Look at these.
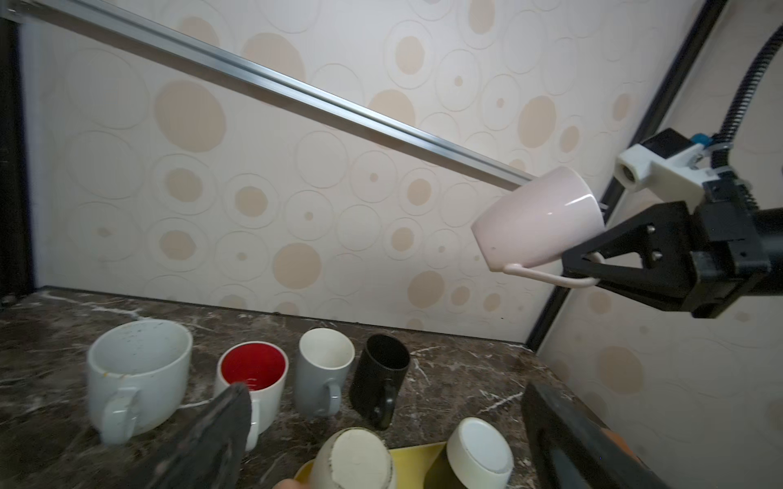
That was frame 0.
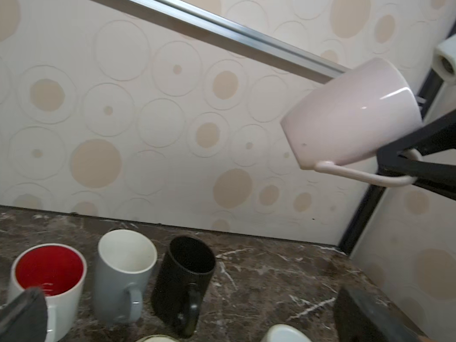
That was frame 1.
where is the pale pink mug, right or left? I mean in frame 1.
Right.

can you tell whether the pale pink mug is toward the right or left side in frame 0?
Right.

